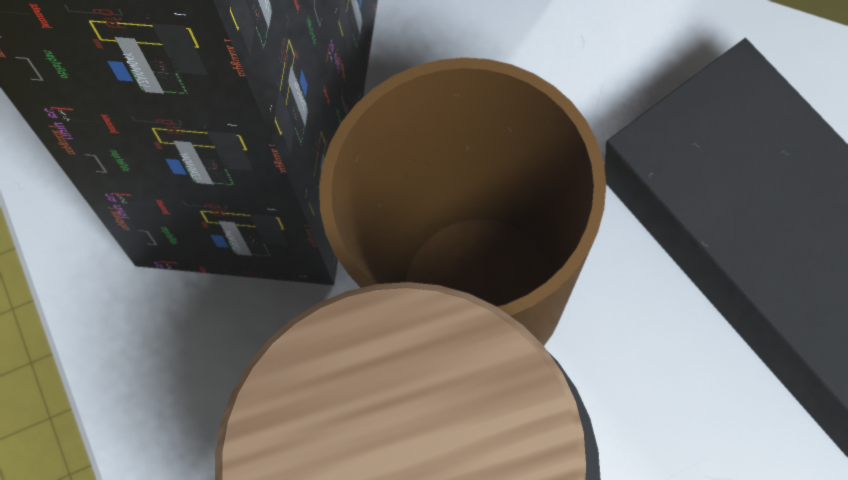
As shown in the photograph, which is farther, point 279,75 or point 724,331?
point 724,331

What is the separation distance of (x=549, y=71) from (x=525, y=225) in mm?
55

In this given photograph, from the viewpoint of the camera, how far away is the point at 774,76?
46.6 centimetres

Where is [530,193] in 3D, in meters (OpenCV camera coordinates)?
(0.030, -0.013, 0.462)

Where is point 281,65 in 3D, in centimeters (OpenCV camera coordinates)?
(-3.4, -4.1, 39.0)

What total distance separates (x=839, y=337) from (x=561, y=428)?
13.0cm

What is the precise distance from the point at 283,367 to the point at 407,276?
0.139 meters

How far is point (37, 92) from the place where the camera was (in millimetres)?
379

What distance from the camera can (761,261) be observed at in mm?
447

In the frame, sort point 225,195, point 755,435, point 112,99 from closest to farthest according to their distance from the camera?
1. point 112,99
2. point 225,195
3. point 755,435

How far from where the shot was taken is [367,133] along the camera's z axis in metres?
0.422

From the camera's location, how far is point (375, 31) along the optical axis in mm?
516

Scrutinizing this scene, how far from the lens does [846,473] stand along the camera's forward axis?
17.99 inches

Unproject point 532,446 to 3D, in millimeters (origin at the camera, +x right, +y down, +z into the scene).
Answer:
(22, 42, 337)

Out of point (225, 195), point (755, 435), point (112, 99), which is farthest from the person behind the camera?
point (755, 435)

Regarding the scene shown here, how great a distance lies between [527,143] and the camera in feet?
1.442

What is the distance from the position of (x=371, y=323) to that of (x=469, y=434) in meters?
0.032

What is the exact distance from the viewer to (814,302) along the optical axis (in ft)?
1.451

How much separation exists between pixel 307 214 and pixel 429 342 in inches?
3.94

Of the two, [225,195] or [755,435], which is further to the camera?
[755,435]

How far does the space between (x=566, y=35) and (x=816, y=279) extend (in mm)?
116

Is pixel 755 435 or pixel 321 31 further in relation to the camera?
pixel 755 435

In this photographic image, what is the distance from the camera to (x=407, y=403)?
1.124 feet
